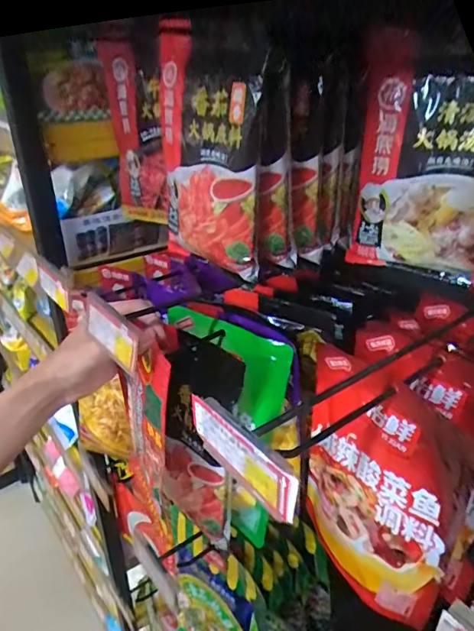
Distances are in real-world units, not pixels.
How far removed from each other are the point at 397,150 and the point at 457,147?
55 mm

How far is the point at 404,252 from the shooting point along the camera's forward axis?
0.497 meters

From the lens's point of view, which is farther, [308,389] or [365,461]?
[308,389]

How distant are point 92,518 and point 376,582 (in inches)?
30.65

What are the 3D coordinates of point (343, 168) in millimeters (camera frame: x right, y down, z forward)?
(118, -163, 509)

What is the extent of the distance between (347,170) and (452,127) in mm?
114

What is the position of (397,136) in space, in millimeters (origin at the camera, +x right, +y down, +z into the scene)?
(159, -178, 458)

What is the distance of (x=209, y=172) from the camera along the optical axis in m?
0.461

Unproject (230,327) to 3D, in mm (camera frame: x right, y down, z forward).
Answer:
(-7, 13, 504)

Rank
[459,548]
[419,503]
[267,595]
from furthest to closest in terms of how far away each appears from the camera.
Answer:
[267,595], [459,548], [419,503]

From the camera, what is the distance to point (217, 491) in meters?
0.480

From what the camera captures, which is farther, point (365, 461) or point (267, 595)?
point (267, 595)

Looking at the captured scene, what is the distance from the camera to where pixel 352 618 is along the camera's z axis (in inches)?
36.08

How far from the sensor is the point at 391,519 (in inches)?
16.97

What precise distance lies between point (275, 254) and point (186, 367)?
15.0 centimetres

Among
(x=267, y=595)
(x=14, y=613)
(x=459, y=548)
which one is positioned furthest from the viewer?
(x=14, y=613)

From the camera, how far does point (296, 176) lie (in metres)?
0.468

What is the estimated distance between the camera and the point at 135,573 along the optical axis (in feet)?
3.380

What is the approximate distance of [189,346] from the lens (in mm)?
480

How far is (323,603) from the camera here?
711 mm

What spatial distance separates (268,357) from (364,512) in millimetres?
178

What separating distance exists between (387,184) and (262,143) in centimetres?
14.6

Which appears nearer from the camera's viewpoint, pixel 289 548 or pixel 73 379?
pixel 73 379
